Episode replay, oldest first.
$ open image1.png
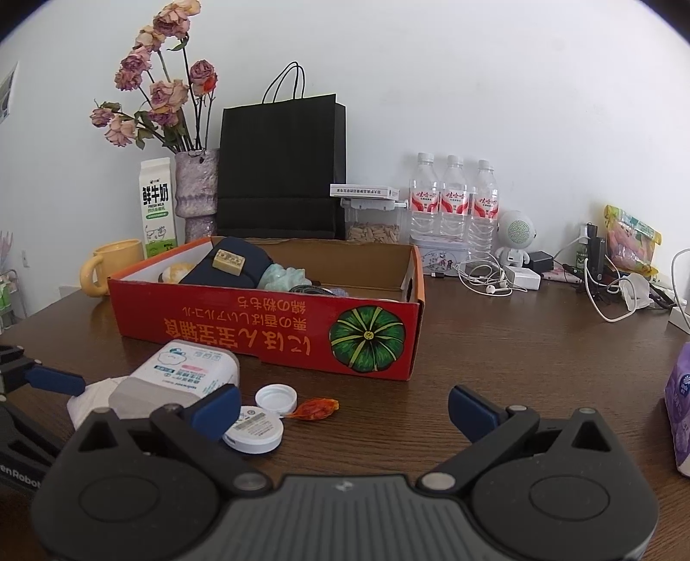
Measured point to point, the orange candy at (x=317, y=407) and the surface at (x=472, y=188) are 559 mm apart.
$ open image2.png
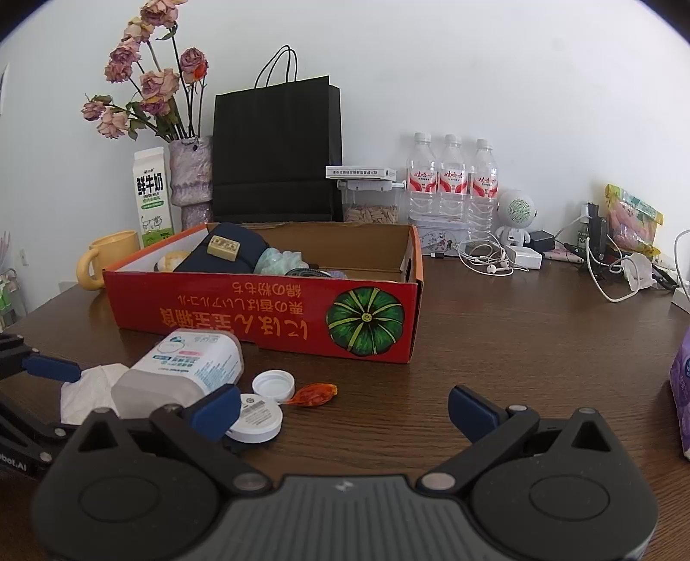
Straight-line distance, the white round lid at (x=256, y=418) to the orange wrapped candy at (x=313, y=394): 44 mm.
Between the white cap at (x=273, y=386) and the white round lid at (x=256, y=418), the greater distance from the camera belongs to the white cap.
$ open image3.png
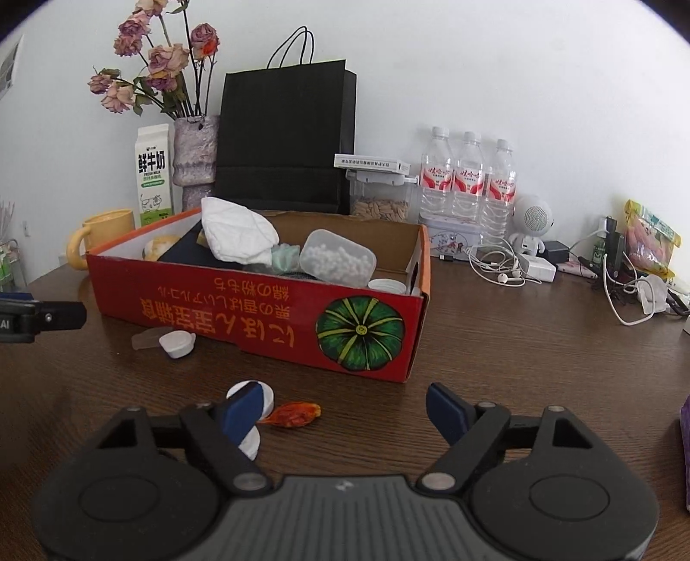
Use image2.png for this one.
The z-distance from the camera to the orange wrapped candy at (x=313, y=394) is 211 mm.
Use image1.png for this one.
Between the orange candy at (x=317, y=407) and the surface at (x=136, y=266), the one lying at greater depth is the surface at (x=136, y=266).
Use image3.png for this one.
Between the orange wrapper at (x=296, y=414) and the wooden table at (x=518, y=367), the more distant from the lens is the wooden table.
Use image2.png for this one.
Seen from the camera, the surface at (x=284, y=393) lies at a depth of 213 mm.
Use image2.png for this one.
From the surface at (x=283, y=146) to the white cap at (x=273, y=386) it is 482 mm.
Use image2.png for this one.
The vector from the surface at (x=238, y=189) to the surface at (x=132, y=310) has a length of 385 mm.
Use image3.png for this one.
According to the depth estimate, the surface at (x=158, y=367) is 220 mm from the camera.
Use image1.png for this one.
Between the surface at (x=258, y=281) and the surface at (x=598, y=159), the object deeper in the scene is the surface at (x=598, y=159).
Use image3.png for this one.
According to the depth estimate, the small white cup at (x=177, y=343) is 230 mm from the camera.
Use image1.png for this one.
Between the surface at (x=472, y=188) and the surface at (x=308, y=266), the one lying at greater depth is the surface at (x=472, y=188).
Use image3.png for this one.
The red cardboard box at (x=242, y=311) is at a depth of 226 mm.
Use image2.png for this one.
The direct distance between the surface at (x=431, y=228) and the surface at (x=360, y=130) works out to 272 mm.
